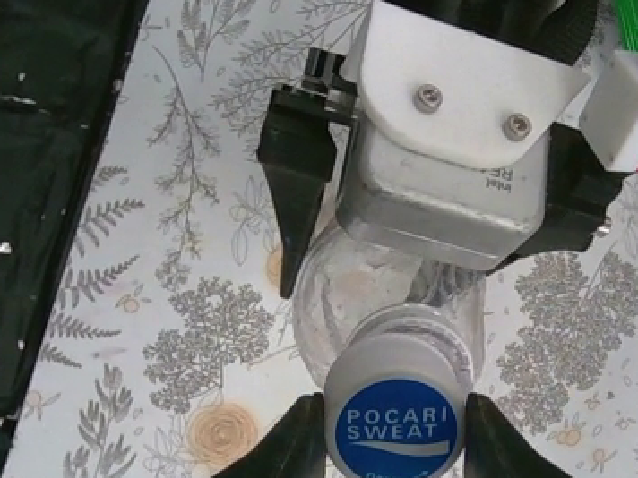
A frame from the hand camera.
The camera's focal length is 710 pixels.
The surface at (341, 387) lies at roughly 13.6 cm from the camera.
The surface at (174, 346) lies at roughly 40.5 cm from the camera.
The surface at (4, 271) lies at roughly 39.8 cm from the camera.
The surface at (346, 382) lies at roughly 13.6 cm from the camera.
The surface at (92, 253) lies at roughly 39.9 cm from the camera.
The surface at (619, 199) lies at roughly 43.5 cm from the camera.
